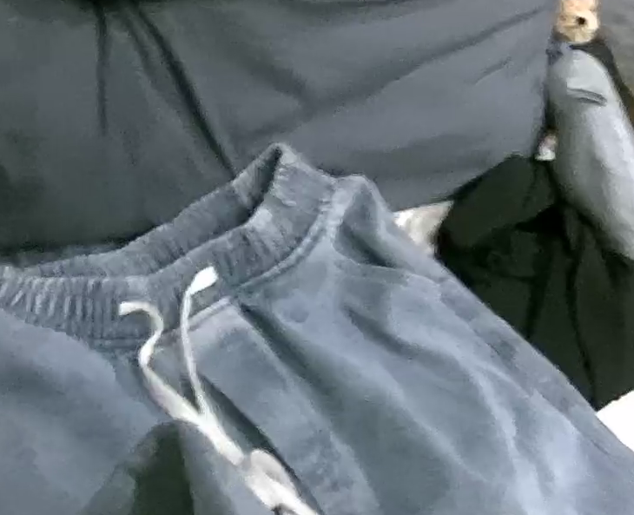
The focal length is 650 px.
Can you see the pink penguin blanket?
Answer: Nope.
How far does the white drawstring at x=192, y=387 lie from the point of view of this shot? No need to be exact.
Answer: 14 in.
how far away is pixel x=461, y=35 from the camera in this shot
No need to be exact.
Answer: 19 in.
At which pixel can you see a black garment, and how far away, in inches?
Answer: x=557, y=274, 20 in
